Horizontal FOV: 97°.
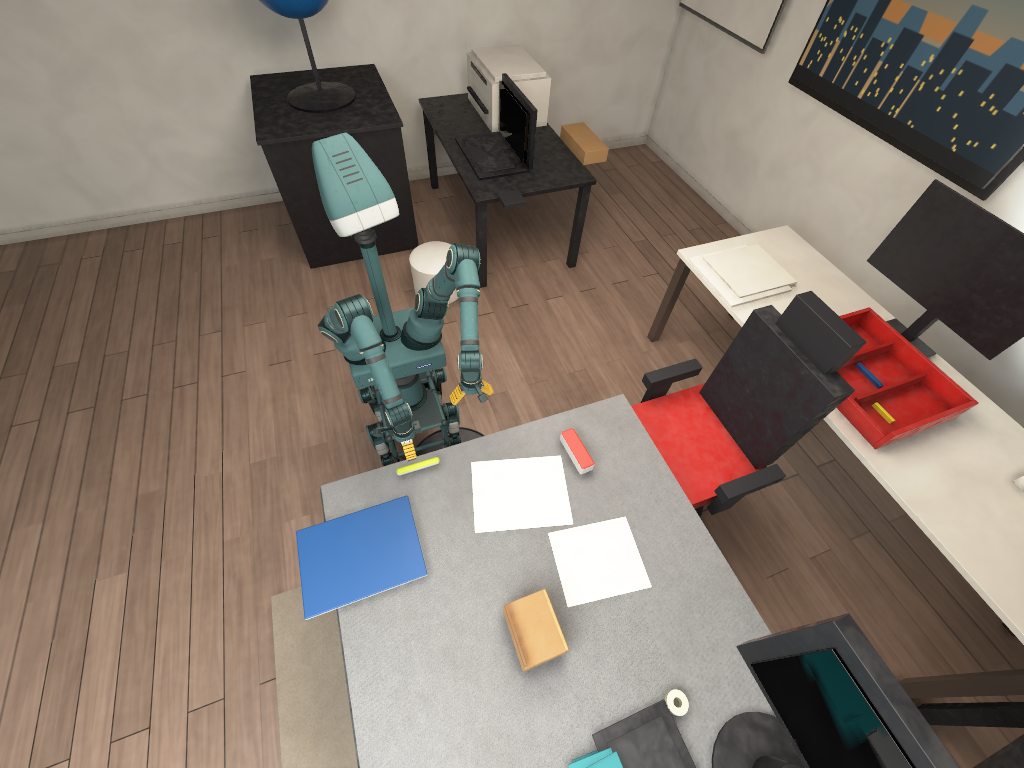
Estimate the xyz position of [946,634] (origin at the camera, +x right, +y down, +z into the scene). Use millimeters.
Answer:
(2082, 1200, 2172)

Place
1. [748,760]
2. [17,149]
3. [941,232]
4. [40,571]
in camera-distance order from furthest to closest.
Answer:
[17,149], [40,571], [941,232], [748,760]

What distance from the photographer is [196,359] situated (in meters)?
2.947

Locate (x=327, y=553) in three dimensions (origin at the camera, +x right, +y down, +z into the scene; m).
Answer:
(-0.632, 0.581, 1.553)

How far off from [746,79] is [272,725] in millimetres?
5017

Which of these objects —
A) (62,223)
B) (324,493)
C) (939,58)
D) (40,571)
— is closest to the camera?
(324,493)

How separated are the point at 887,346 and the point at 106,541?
390.9cm

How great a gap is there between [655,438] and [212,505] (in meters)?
2.293

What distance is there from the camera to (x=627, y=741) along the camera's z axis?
1282 millimetres

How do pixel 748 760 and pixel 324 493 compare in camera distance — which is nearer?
pixel 748 760

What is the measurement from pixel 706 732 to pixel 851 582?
1.512m

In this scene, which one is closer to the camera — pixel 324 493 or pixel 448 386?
pixel 324 493

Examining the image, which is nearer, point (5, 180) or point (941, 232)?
point (941, 232)

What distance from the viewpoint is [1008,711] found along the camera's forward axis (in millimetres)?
1630

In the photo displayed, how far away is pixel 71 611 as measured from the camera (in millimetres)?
2080

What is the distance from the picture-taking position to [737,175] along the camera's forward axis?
3868 mm

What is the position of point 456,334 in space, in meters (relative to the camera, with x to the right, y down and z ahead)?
(-0.387, -0.346, 3.165)

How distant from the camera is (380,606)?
1476 millimetres

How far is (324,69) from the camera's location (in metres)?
3.330

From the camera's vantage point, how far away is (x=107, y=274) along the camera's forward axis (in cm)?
337.2

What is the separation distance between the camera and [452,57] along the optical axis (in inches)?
143.01

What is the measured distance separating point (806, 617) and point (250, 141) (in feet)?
15.891

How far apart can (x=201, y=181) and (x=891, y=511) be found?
5.332 m
